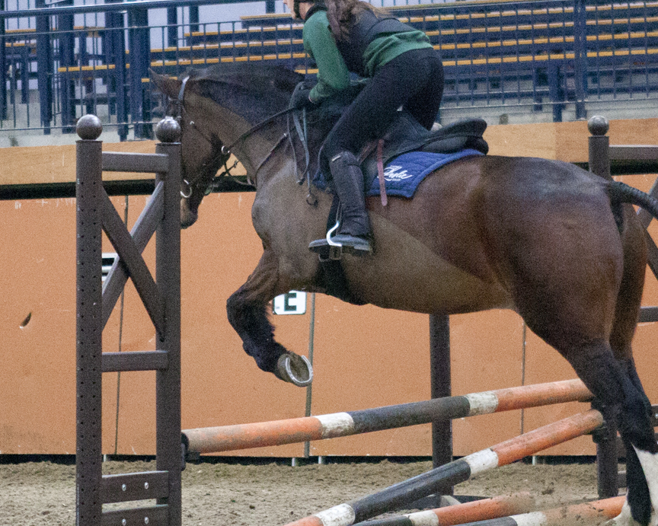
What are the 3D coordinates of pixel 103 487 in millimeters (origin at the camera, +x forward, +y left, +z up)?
(8596, 764, -760)

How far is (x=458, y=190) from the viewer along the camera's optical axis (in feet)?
33.2

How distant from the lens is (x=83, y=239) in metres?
8.60

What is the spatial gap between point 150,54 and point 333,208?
1034 cm

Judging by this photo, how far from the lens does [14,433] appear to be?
18.3 metres

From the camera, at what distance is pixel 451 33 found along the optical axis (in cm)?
2033

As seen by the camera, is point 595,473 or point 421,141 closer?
point 421,141

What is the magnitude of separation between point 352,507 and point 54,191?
9.76m

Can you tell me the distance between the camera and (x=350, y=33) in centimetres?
1055

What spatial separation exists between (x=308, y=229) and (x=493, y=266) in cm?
88

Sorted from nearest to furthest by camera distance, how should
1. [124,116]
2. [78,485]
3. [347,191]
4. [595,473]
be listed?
[78,485] < [347,191] < [595,473] < [124,116]

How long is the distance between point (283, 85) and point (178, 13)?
1638cm

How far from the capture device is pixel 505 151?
56.2ft

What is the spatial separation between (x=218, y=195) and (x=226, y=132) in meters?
6.47

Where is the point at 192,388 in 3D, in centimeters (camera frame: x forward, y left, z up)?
(1782, 96, -88)

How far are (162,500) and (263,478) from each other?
7410 mm

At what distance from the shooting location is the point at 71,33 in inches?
768

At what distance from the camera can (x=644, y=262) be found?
10.7m

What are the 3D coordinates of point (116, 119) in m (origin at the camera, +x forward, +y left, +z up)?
(19.47, 1.62, 1.10)

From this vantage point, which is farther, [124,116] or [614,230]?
[124,116]

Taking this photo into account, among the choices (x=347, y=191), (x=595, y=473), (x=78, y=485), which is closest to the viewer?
(x=78, y=485)

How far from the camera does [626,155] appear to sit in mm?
12448

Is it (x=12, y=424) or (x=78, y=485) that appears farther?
(x=12, y=424)
